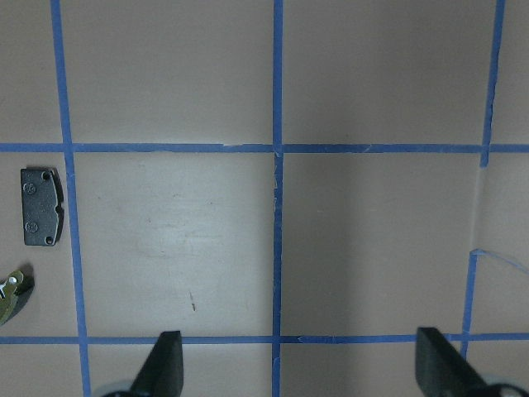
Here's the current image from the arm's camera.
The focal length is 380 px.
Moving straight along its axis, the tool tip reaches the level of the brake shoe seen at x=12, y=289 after 27.3 centimetres.
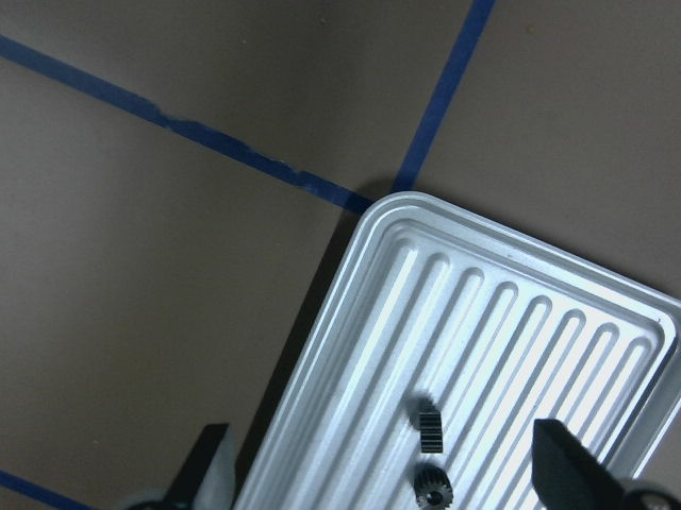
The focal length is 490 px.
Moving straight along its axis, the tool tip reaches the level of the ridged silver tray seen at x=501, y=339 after 11.6 centimetres.
